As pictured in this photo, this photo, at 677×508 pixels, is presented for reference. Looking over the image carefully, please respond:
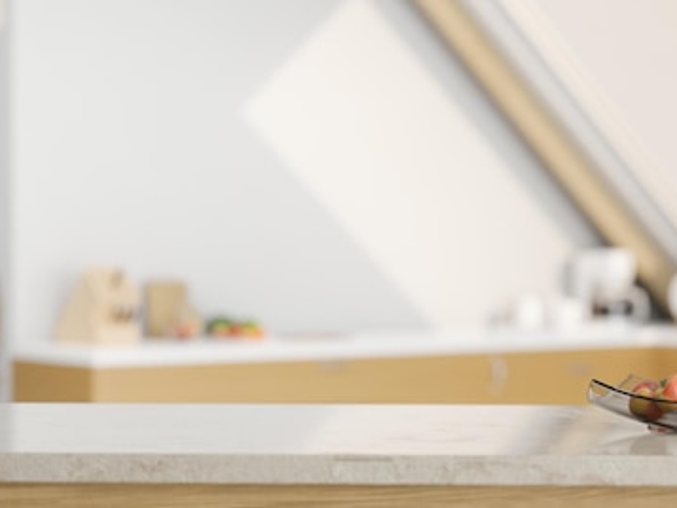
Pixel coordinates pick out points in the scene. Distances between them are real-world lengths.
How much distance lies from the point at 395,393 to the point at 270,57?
1.17 m

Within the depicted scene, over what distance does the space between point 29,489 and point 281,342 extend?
301cm

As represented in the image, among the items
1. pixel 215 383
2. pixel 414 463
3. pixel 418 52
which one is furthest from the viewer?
pixel 418 52

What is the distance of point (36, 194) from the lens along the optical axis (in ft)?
17.6

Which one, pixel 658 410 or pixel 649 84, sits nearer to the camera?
pixel 658 410

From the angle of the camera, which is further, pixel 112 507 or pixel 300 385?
pixel 300 385

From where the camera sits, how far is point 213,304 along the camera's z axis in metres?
5.84

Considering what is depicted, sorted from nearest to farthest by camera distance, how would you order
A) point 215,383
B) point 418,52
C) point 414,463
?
point 414,463, point 215,383, point 418,52

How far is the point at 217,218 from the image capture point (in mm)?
5824

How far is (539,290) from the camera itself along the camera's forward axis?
267 inches

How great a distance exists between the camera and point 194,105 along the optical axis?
5.74 metres

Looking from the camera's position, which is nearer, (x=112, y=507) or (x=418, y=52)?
(x=112, y=507)

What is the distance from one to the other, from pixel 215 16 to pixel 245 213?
644 mm

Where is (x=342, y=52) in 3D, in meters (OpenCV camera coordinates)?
(0.01, -0.69, 6.14)

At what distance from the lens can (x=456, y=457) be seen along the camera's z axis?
8.41ft

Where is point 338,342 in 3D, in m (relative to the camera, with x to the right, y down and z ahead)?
(0.00, 0.27, 5.64)

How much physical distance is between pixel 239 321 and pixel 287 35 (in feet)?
3.18

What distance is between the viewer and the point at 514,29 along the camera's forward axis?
617cm

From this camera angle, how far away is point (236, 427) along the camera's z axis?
2.87m

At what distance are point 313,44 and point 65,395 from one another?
62.0 inches

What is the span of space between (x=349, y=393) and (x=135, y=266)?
777mm

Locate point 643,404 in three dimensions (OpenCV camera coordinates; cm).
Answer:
(48, 24, 283)

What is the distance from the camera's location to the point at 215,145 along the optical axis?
5.80 m
